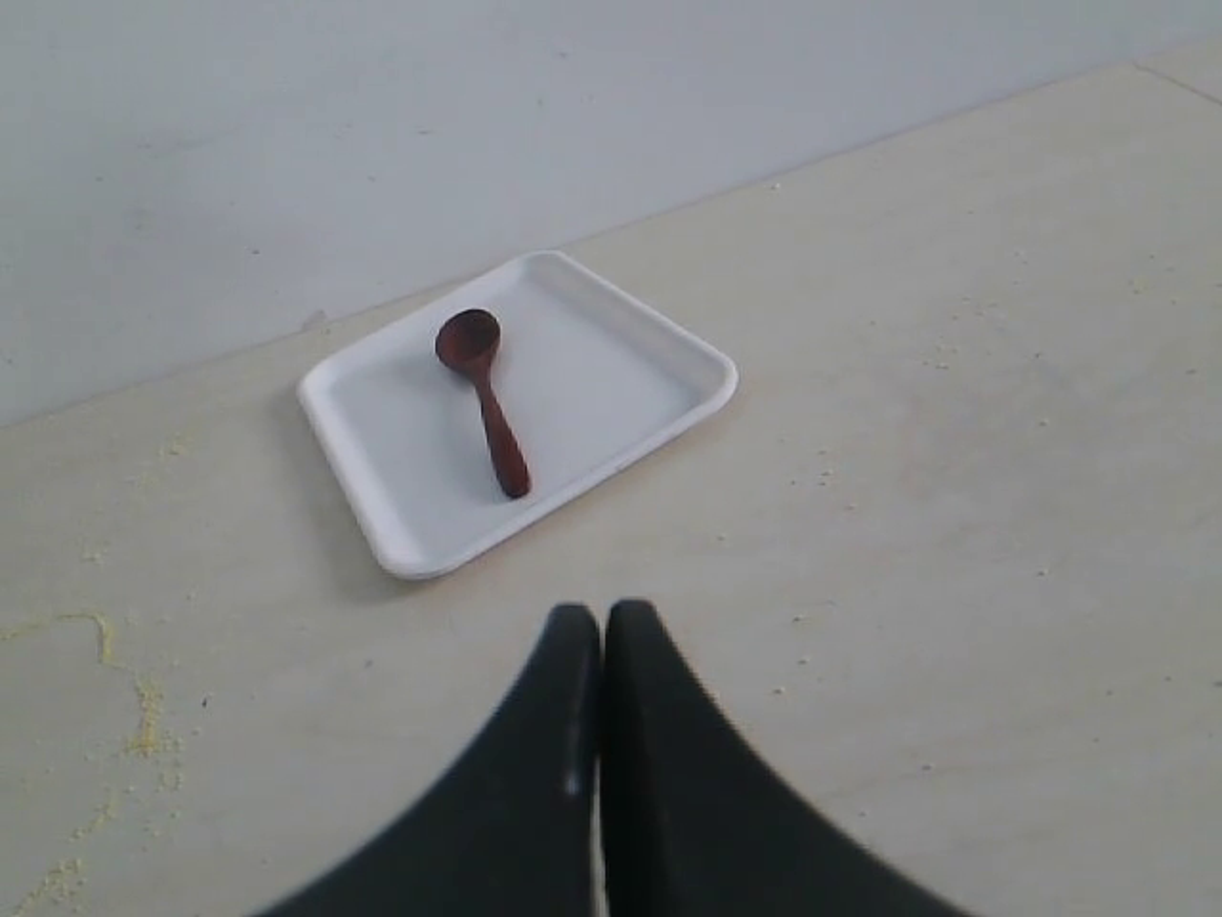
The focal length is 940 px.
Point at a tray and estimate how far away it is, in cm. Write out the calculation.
Location: (611, 373)
Endpoints: (342, 489), (661, 315)
Size in pixels = √((661 − 342)² + (489 − 315)²) = 363 px
True size ≈ 20.0 cm
Depth = focal length × true size / size in pixels = 940 × 20.0 / 363 = 51.8 cm
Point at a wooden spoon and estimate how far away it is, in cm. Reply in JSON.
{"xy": [491, 419], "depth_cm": 50.0}
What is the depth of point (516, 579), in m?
0.411
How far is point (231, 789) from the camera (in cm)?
36.5
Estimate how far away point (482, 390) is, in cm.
52.7
